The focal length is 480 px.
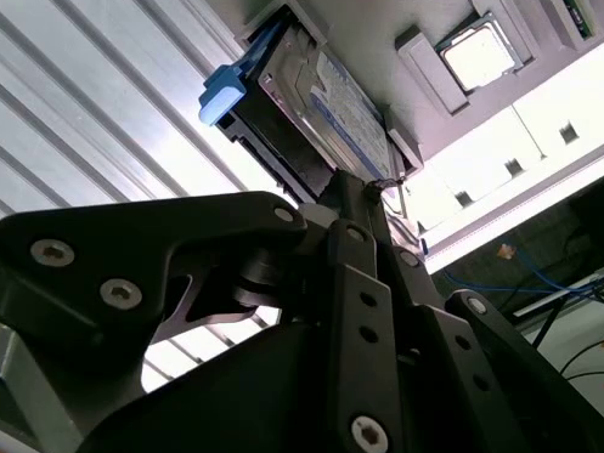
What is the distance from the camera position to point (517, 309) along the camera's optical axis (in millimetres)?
1356

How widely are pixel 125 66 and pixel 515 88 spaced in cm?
24.6

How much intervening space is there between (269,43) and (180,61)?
123 millimetres

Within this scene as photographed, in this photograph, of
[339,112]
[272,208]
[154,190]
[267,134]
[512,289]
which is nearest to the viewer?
[272,208]

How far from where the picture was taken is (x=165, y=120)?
12.93 inches

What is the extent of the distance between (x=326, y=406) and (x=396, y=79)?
0.858 ft

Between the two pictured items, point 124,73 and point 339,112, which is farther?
point 124,73

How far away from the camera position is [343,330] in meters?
0.081

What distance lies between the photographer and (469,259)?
52.75 inches

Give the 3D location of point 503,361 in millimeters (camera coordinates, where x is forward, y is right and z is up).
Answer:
(104, 45, -30)

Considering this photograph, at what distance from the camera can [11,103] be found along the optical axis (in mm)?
329

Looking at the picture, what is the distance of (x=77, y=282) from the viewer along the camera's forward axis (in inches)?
2.88

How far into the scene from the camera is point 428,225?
35.7 cm

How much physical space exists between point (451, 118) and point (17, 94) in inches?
11.30

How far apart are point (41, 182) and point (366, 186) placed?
297 mm

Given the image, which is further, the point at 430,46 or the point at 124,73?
the point at 124,73

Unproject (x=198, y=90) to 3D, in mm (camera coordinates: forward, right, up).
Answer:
(316, -67, 89)

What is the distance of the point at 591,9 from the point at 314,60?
151 millimetres

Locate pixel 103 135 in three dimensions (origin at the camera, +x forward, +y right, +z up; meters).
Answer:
(0.337, -0.137, 0.063)

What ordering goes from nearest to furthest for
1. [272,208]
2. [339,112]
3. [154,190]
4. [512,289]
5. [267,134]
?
[272,208] → [267,134] → [339,112] → [154,190] → [512,289]

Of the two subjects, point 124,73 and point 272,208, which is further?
point 124,73

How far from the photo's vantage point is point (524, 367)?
101mm

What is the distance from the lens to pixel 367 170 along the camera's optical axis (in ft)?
0.652
